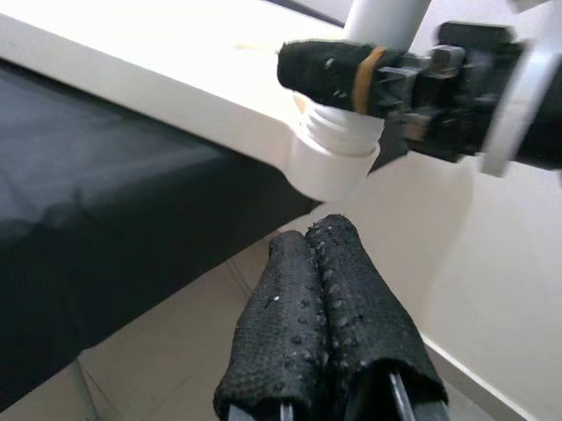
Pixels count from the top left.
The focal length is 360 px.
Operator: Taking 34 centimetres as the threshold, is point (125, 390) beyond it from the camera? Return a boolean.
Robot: True
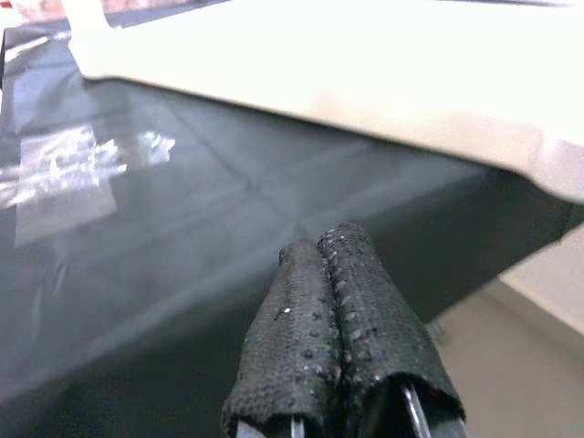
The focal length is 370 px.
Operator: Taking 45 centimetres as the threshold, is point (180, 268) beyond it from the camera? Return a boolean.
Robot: False
